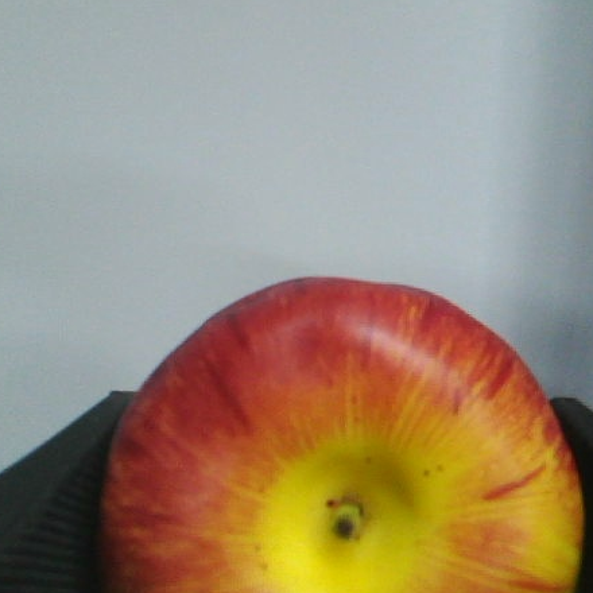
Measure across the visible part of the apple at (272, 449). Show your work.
Real span ~ 6.3 cm
Edge pixels: (111, 449), (568, 449)
Span in the image = 568 - 111 = 457 px
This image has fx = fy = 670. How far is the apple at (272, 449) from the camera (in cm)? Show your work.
Distance from the camera = focal length * real span / span in the image = 670 * 6.3 / 457 = 9.2 cm
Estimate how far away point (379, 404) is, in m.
0.09
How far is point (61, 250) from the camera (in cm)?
19.5
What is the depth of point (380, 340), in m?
0.09
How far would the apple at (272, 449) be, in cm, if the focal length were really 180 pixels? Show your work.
Distance from the camera = focal length * real span / span in the image = 180 * 6.3 / 457 = 2.5 cm
